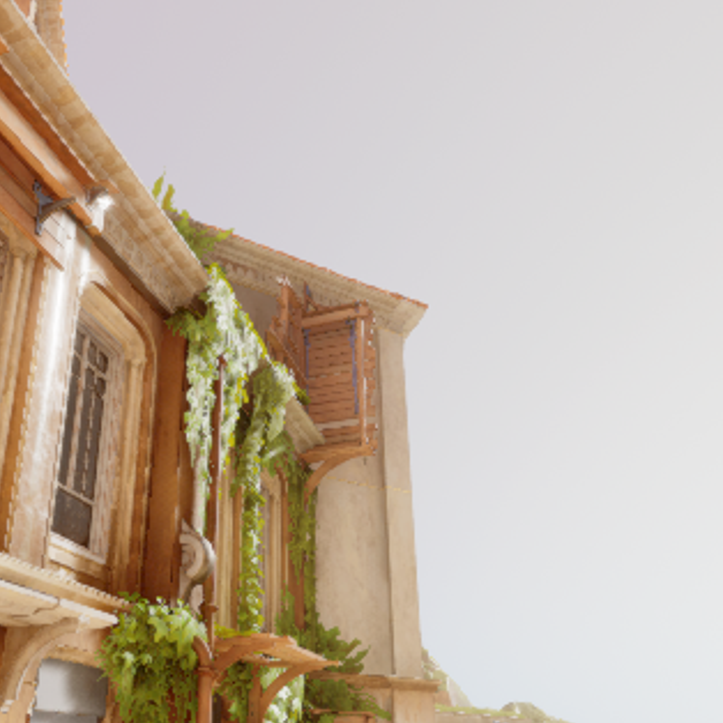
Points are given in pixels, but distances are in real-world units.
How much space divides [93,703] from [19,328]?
3.76 meters

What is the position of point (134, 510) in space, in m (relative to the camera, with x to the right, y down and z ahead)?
(-2.63, 1.73, 8.07)

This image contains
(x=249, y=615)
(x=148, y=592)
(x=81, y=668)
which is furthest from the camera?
(x=249, y=615)

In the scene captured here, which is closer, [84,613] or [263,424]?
[84,613]

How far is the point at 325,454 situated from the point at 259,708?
17.7 ft

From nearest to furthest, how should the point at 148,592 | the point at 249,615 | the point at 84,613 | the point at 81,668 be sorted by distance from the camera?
the point at 84,613 → the point at 81,668 → the point at 148,592 → the point at 249,615

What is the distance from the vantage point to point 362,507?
14.9 metres

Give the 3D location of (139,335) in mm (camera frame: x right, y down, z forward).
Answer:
(-2796, -292, 9015)

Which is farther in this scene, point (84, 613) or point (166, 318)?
point (166, 318)

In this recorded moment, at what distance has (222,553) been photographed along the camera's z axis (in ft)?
34.7

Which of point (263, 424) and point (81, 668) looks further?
point (263, 424)

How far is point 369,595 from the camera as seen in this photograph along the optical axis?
1406 cm

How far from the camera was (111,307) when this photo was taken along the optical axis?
848 cm

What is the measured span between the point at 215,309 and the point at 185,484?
7.97ft

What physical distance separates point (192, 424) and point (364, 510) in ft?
22.6

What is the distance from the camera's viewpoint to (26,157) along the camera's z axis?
6619 mm

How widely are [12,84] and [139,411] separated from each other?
12.4 feet

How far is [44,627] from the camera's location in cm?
537

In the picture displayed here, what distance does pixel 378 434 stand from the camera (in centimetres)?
1609

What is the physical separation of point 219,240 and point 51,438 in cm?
864

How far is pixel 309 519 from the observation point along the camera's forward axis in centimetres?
1370

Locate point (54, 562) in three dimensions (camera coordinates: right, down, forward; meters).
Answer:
(-3.03, 1.98, 6.68)

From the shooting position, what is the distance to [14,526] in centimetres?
590
